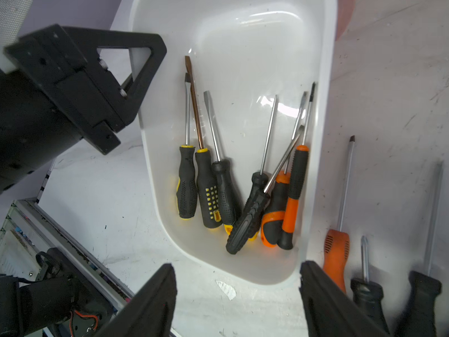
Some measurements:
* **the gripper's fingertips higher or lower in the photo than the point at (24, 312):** higher
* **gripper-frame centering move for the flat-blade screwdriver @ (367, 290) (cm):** right 11.6, down 8.0
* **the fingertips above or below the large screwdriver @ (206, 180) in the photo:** below
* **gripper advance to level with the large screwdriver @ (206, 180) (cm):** 13.1
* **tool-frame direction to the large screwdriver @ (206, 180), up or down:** down
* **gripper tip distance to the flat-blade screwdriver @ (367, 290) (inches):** 5.8
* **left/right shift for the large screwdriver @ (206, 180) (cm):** left 3.7
